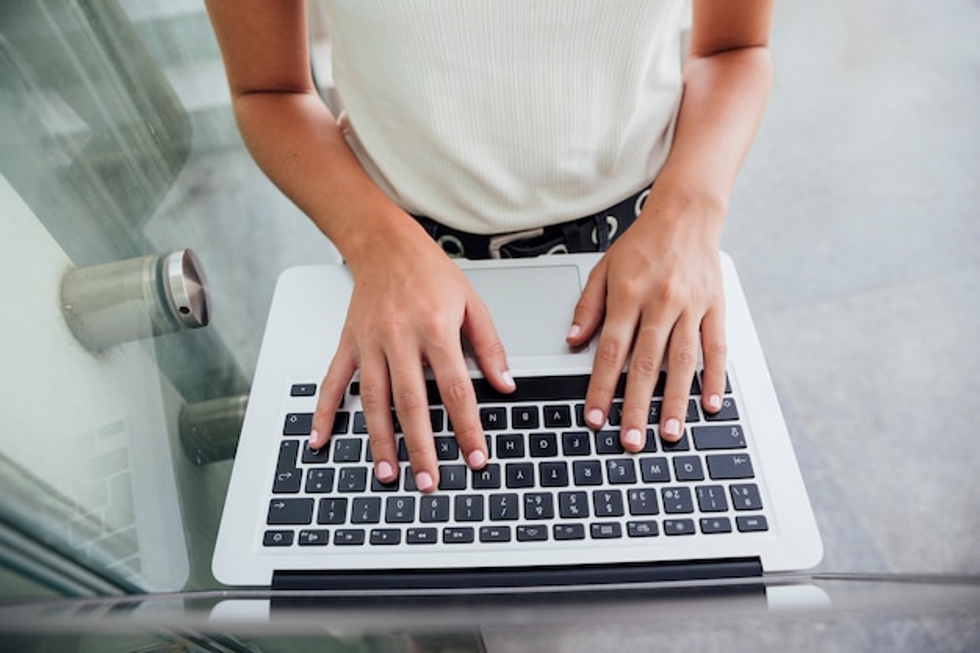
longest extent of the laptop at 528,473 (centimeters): 32.2
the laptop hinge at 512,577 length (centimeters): 26.1
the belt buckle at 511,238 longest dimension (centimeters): 4.4
